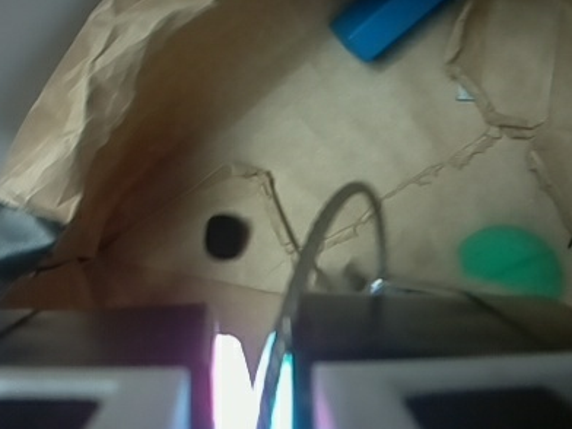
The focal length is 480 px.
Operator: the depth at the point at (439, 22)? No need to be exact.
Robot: 21 cm.
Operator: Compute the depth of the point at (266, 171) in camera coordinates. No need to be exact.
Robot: 22 cm.
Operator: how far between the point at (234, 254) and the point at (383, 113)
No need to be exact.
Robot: 9 cm.
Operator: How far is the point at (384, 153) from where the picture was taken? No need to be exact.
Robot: 22 cm.
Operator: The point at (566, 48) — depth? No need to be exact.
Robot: 20 cm.
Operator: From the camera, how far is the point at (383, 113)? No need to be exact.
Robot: 22 cm.
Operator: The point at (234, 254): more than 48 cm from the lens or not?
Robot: No.
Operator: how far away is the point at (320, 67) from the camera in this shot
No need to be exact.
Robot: 22 cm.
